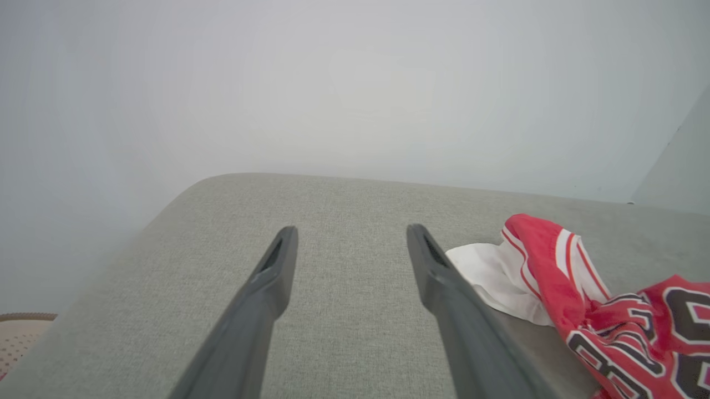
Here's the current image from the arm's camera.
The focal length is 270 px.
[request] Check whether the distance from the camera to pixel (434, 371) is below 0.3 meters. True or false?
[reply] True.
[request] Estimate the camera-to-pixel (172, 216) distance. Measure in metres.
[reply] Approx. 0.397 meters.
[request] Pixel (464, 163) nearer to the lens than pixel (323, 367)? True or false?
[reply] False.
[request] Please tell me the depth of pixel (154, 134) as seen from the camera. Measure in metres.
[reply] Approx. 0.604 meters.
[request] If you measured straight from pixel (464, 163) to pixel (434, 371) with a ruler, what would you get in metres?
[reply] Approx. 0.507 meters.
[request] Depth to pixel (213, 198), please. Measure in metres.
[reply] Approx. 0.435 meters.
